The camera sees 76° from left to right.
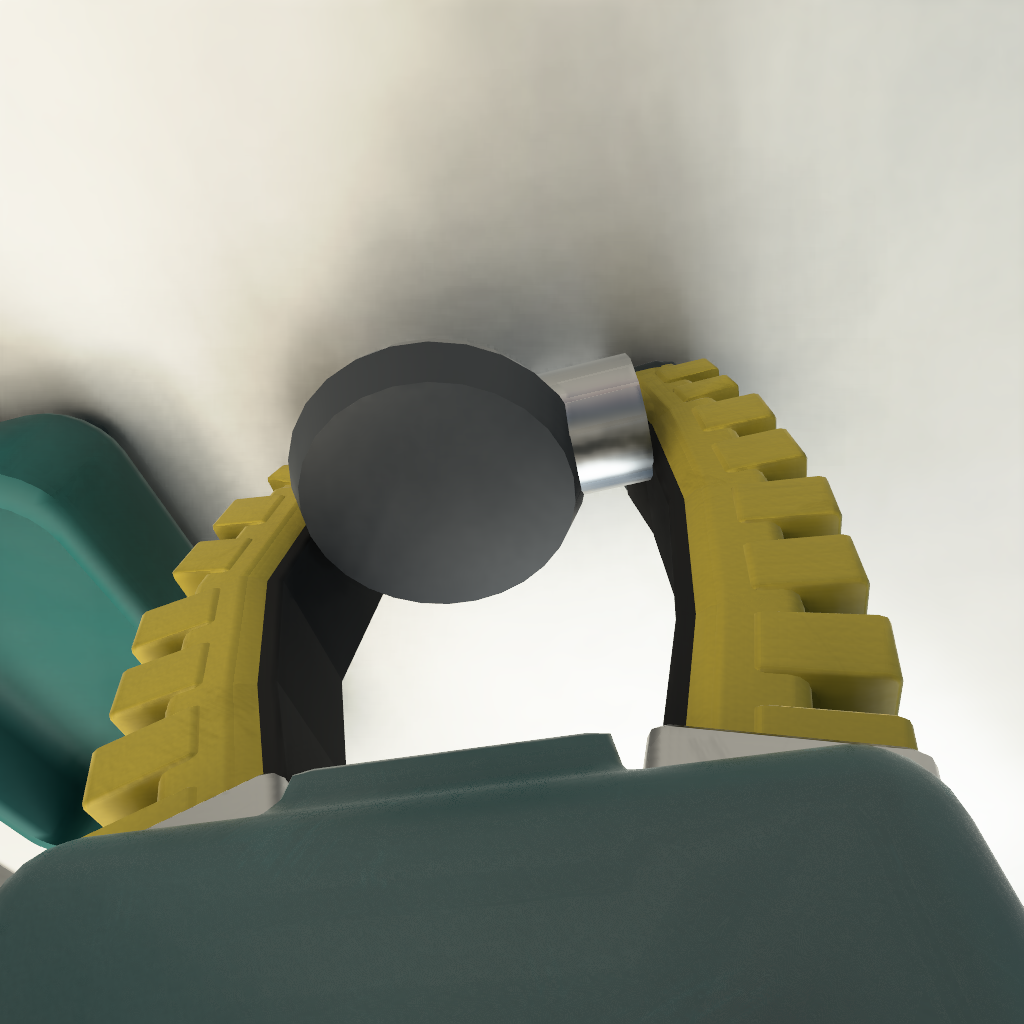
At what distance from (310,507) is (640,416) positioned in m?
0.054

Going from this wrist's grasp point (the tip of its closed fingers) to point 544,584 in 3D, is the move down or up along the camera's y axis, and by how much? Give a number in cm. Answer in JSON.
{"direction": "down", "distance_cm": 2.9}

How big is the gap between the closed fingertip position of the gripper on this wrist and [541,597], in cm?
4.6

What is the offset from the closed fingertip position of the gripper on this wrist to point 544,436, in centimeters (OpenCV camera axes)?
(0.5, -0.1, -4.2)

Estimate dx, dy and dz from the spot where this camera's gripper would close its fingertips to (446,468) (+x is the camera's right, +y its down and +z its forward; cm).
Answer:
(-1.0, 0.3, -4.1)

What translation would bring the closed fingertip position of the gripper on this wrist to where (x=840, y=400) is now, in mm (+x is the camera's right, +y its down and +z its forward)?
(71, -14, 1)

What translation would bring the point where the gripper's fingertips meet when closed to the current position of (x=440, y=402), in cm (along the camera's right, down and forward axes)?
(-1.0, -0.6, -4.7)

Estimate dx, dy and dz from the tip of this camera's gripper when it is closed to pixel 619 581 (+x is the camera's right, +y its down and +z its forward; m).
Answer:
(0.028, 0.028, 0.030)

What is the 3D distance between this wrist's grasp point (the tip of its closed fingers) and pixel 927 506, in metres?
0.104

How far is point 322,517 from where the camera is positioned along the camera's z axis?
0.342 ft

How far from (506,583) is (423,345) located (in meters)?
0.044

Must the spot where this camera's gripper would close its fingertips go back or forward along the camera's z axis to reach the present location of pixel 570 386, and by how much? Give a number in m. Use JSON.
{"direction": "back", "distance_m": 0.036}

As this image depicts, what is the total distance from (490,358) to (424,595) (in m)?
0.044

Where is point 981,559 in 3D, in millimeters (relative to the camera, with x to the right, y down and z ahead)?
(124, 13, 172)

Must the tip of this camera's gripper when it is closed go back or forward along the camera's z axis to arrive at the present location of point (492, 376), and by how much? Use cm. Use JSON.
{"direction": "back", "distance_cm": 4.6}

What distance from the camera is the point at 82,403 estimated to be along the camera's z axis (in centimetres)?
13.2

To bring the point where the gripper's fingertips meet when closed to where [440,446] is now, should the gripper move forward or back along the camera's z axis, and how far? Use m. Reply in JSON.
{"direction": "back", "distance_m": 0.043}

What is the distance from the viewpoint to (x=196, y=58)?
0.099 metres

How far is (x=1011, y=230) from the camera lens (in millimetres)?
121

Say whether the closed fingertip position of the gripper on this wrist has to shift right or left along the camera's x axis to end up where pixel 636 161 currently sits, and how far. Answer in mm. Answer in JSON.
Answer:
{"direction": "right", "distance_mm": 21}
